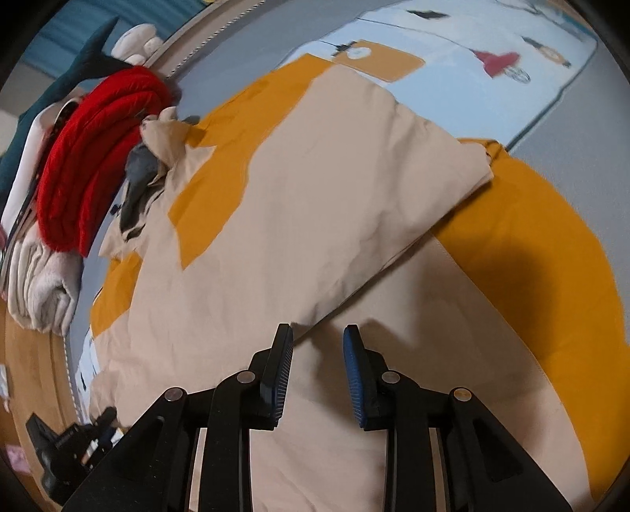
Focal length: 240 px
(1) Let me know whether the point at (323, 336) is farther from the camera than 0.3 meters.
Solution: Nope
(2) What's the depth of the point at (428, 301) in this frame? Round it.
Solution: About 0.12 meters
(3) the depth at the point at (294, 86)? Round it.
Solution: About 0.21 meters
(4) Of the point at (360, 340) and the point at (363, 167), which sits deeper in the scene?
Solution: The point at (363, 167)
